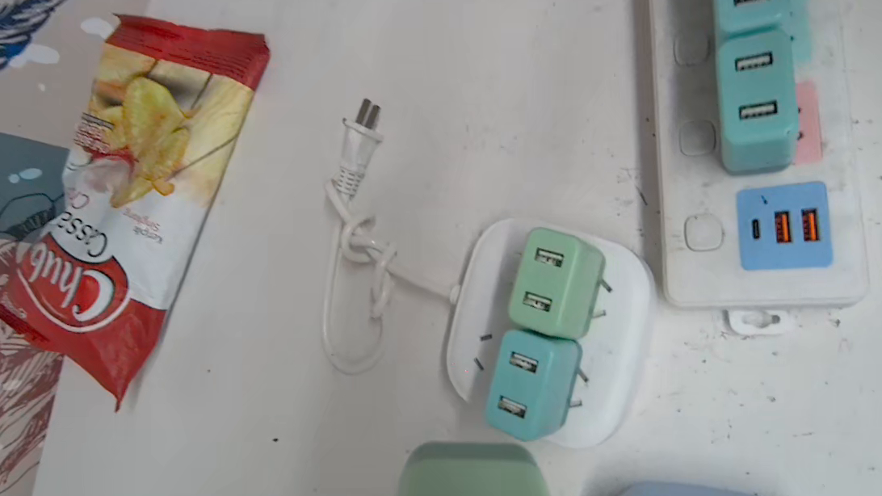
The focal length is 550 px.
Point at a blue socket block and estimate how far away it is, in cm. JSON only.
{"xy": [784, 216], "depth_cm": 23.4}
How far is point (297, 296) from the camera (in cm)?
39.1
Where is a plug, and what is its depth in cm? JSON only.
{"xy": [758, 94], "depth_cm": 20.2}
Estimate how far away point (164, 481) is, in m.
0.427
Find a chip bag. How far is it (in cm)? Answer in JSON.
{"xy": [90, 292], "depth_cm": 40.7}
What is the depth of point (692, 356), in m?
0.268
